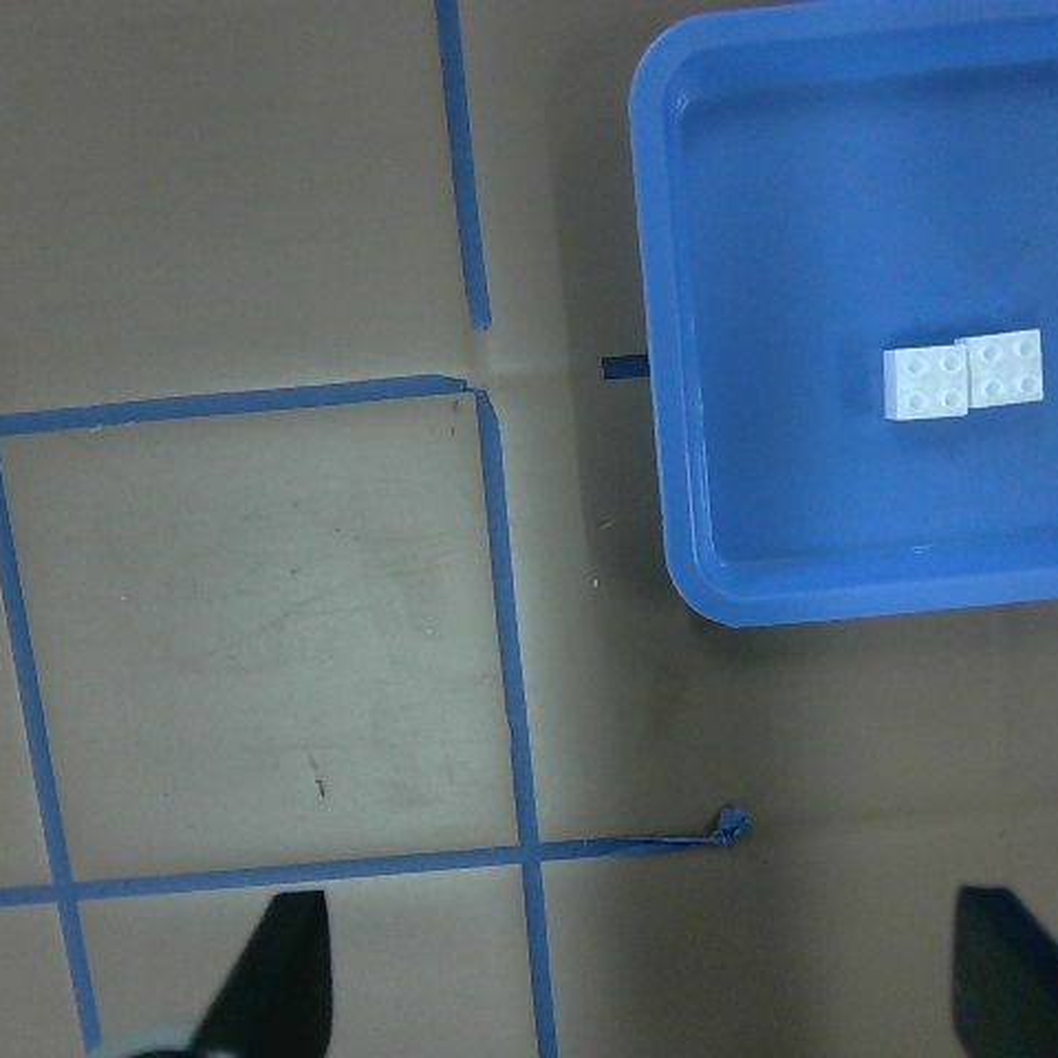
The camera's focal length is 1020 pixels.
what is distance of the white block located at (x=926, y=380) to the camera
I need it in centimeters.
46.4 cm
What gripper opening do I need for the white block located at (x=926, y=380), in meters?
0.036 m
